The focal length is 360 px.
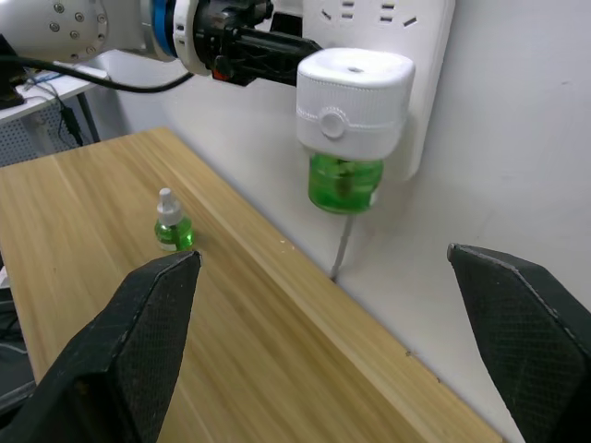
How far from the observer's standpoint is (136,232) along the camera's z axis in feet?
1.600

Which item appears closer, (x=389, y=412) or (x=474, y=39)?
(x=474, y=39)

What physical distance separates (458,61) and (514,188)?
0.091 m

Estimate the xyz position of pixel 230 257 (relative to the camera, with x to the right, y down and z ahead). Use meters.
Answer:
(-0.085, 0.046, 0.461)

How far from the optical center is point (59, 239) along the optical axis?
1.549 ft

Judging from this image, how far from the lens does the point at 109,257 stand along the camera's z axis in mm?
448

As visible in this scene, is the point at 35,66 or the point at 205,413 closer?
the point at 35,66

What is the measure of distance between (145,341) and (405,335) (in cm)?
36.8

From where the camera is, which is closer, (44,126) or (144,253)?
(144,253)

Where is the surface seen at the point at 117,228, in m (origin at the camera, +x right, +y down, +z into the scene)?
(-0.245, 0.010, 0.490)

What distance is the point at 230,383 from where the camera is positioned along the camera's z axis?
331 millimetres

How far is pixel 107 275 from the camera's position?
16.77 inches

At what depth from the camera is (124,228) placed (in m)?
0.491

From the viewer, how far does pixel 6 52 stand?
0.698 ft

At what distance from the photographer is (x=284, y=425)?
30.5 centimetres

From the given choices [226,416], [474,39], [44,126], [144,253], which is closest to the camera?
[474,39]

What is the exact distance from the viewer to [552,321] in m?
0.064

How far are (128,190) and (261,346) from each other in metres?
0.351

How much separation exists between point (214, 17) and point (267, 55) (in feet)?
0.141

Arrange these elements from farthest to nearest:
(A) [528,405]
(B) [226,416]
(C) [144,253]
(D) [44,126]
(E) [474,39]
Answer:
(D) [44,126] > (C) [144,253] > (B) [226,416] > (E) [474,39] > (A) [528,405]

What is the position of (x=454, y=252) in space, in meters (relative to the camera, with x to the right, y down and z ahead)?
(0.045, 0.009, 0.102)

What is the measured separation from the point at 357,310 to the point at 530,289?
0.352 meters

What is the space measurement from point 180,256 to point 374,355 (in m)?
0.320
